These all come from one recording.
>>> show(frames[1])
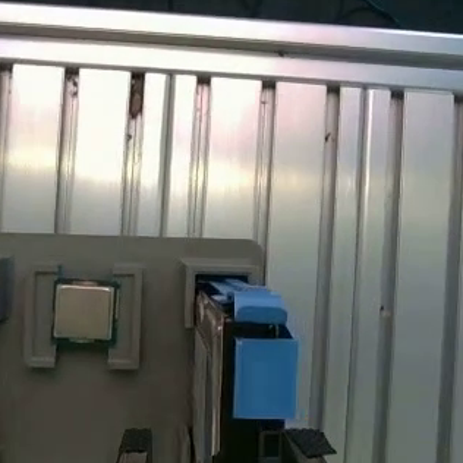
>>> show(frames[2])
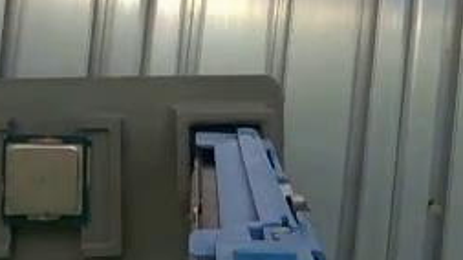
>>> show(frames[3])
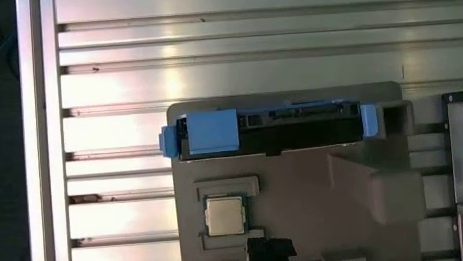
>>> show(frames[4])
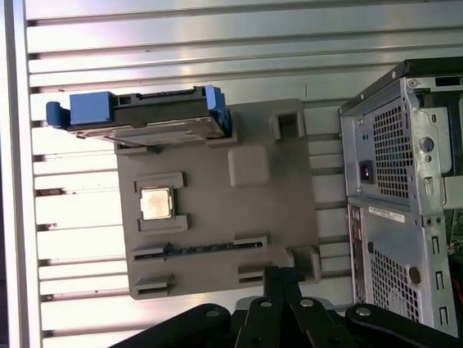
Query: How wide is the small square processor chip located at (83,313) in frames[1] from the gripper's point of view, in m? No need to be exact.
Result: 0.03 m
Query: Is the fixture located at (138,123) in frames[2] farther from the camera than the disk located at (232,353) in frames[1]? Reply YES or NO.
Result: YES
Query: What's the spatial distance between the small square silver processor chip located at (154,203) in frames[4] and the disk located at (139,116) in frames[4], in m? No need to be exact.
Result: 0.16 m
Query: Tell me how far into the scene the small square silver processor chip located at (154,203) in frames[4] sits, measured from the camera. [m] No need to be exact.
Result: 0.35 m
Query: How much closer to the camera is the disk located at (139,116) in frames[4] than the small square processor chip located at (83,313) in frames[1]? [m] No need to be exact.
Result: 0.10 m
